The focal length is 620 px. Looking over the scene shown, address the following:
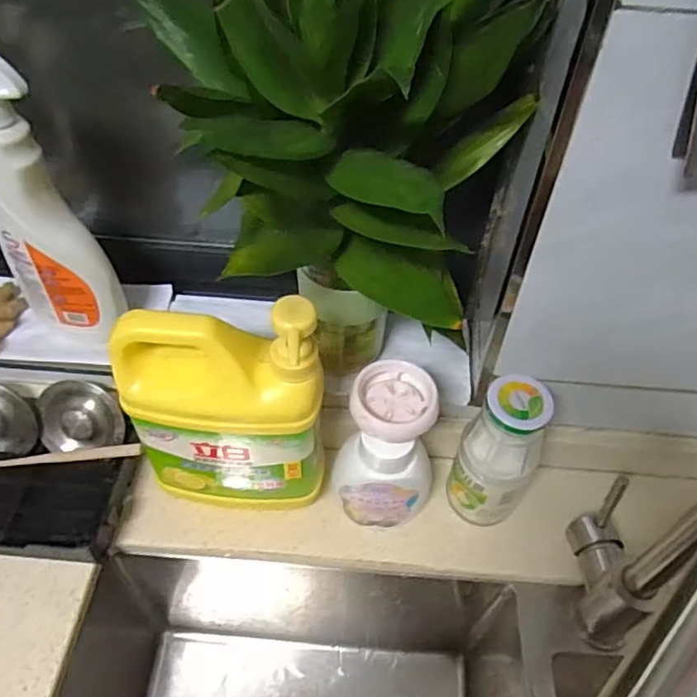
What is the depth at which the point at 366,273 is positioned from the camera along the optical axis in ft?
1.362

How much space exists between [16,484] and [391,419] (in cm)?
36.5

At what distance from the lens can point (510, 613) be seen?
21.63 inches

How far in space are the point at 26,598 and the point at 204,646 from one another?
25.2 cm

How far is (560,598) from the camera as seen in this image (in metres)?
0.567

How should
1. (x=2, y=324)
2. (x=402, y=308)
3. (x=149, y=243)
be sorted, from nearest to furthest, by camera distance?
(x=402, y=308), (x=2, y=324), (x=149, y=243)

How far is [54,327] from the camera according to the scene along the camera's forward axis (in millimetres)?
580

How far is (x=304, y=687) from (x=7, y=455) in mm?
393

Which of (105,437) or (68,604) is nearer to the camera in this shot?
(68,604)

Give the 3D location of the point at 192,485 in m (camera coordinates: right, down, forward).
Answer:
(-0.131, 0.115, 0.522)

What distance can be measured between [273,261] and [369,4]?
0.461 ft

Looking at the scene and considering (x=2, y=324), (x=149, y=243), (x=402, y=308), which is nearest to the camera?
(x=402, y=308)

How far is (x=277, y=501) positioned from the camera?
53.7cm

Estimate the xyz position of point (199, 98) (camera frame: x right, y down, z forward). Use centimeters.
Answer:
(-8.0, -13.5, 33.3)

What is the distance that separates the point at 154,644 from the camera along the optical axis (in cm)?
67.3

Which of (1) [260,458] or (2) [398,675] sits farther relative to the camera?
(2) [398,675]

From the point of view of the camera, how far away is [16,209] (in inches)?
18.85

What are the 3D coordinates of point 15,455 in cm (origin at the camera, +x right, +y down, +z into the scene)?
(-31.2, 10.0, 58.2)

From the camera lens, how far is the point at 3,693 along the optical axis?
471mm

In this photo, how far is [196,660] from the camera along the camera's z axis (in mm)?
690

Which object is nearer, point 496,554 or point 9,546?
point 9,546

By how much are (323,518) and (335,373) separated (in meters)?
0.135

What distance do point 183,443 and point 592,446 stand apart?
0.377 m
